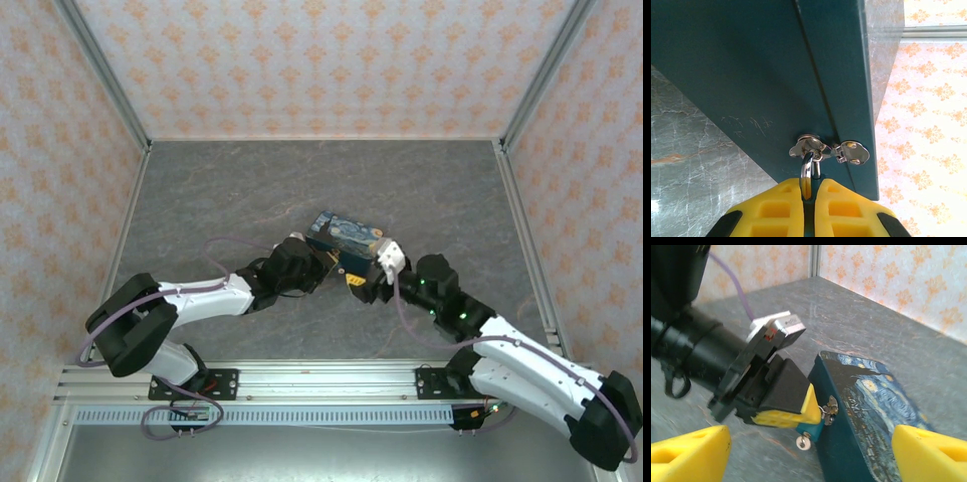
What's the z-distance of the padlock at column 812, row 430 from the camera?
Roughly 19.5 cm.
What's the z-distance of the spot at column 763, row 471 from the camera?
Roughly 25.5 cm.
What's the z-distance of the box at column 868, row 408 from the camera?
Roughly 22.0 cm.
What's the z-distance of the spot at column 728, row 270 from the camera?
Roughly 65.8 cm.
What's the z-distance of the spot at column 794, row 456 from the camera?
Roughly 27.1 cm.
